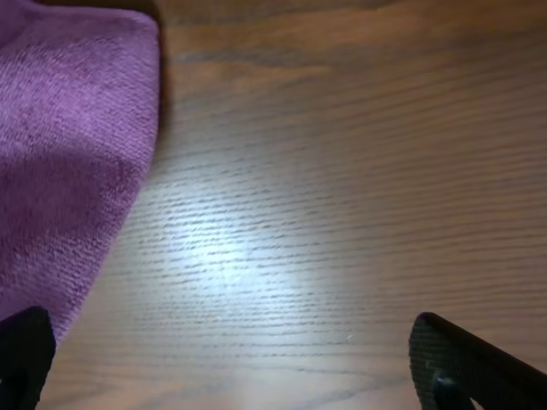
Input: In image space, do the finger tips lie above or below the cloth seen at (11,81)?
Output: Below.
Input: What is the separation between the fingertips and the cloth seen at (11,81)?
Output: Around 0.14 m.
